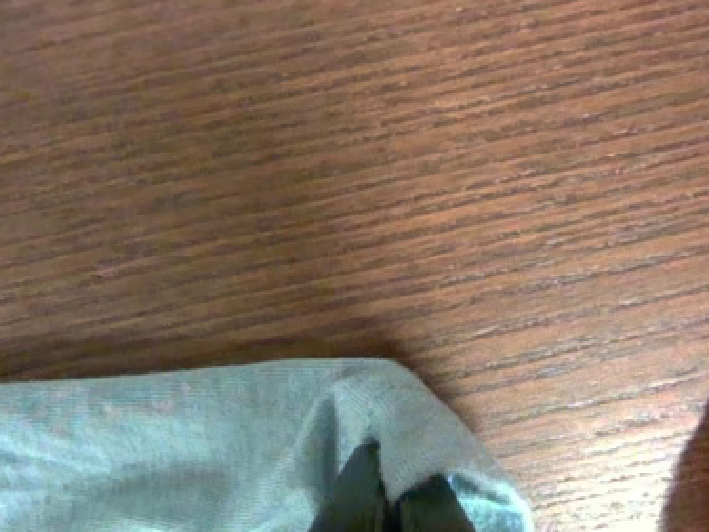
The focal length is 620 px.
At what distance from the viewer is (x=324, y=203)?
0.101 meters

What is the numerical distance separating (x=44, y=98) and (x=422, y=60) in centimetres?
6.1

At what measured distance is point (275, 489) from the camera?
0.102 meters

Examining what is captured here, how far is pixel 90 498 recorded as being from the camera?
0.106 metres

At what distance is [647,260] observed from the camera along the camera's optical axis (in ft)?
0.325

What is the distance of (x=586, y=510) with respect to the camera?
10.4cm

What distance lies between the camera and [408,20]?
0.320 feet

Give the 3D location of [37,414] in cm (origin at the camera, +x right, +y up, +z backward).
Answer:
(-5.1, -2.4, -10.3)

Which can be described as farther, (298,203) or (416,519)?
(298,203)

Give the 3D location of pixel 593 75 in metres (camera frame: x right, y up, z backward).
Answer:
(0.039, 0.031, -0.097)

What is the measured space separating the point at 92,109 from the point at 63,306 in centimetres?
3.2

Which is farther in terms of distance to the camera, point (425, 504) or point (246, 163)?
point (246, 163)

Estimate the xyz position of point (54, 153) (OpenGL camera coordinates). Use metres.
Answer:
(-0.048, 0.018, -0.102)

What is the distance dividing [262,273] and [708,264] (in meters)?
0.074

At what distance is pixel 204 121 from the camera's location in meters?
0.100

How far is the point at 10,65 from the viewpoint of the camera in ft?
0.332

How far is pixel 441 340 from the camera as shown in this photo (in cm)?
10.2

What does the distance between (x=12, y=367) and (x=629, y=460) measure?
0.105 meters

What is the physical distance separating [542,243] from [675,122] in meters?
0.029

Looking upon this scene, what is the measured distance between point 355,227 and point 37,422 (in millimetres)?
61

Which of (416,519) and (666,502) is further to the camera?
(666,502)
